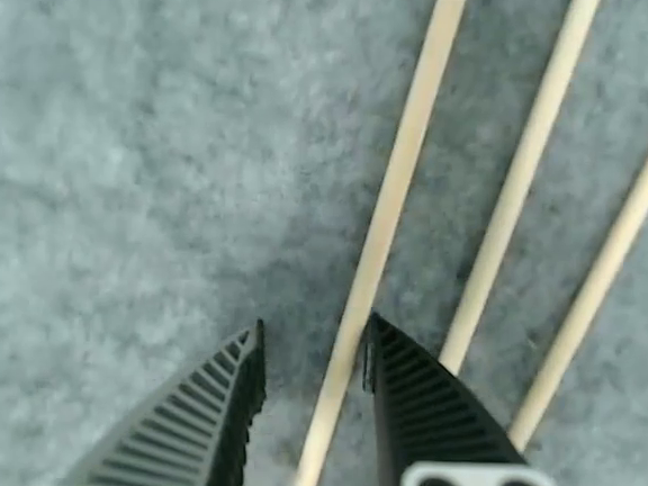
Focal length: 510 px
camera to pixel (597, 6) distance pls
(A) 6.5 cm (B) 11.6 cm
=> B
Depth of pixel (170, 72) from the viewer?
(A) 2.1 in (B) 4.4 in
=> B
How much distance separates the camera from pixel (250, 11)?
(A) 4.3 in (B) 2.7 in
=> A
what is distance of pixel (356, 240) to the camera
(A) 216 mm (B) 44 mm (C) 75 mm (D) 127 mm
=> D
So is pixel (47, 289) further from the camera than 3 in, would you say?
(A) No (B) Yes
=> B
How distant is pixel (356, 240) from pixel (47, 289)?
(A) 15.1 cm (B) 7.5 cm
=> B
